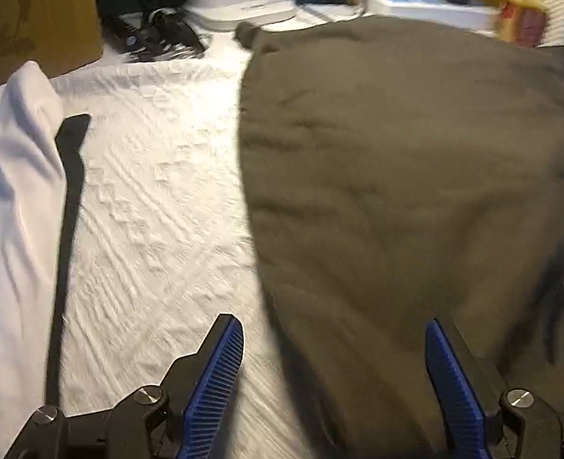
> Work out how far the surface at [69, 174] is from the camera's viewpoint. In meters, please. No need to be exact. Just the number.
0.18
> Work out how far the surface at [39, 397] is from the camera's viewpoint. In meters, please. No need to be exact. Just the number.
0.10
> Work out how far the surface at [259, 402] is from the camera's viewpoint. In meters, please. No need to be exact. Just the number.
0.12
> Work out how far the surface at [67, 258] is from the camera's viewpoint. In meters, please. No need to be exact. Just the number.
0.15
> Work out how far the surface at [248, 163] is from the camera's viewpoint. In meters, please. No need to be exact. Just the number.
0.19
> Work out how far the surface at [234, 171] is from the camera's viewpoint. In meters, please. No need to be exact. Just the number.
0.19
